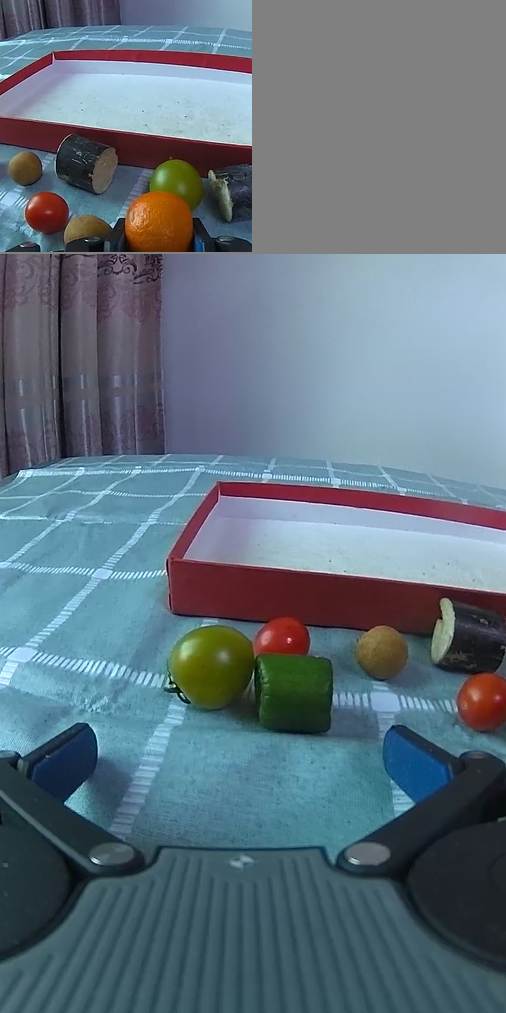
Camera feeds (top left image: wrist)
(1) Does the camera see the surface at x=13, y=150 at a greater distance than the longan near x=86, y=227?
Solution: yes
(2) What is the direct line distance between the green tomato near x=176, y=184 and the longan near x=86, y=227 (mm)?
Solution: 58 millimetres
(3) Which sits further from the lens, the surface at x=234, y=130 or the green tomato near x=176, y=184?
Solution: the surface at x=234, y=130
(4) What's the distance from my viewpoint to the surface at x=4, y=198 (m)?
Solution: 0.207 metres
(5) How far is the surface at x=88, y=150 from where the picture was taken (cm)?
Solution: 19.7 centimetres
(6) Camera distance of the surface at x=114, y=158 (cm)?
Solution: 20.7 centimetres
